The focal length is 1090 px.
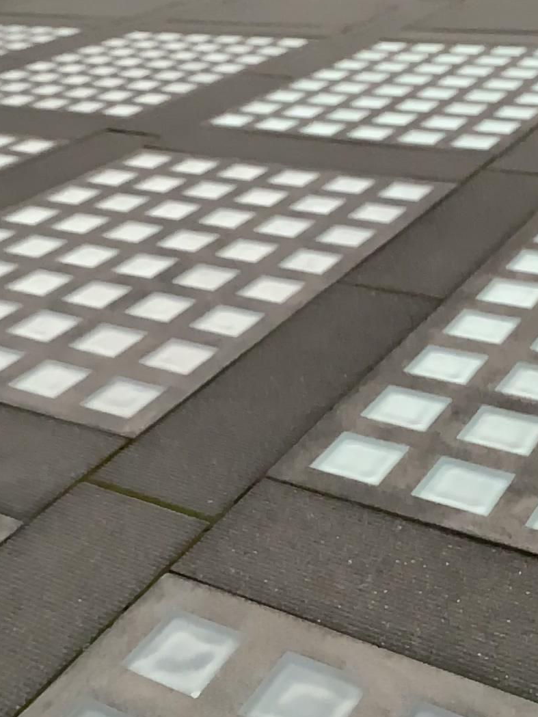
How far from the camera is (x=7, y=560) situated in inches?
96.1

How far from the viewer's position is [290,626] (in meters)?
2.19

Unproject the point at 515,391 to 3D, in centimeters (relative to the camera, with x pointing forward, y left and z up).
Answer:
(298, -67, -9)

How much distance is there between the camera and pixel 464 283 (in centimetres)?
362

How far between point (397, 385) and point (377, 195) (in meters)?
1.60

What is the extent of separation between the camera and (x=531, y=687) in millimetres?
2008

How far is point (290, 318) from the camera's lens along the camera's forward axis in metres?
3.48

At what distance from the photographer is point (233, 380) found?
10.3ft

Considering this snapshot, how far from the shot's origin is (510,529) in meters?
2.43

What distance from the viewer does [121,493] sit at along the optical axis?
2.65 m

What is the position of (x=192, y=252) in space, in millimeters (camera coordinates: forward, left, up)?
(4068, 285, 396)

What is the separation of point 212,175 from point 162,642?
9.90ft

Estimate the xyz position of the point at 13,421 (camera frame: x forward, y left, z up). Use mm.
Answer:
(3001, 698, -171)

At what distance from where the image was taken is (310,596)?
227 cm
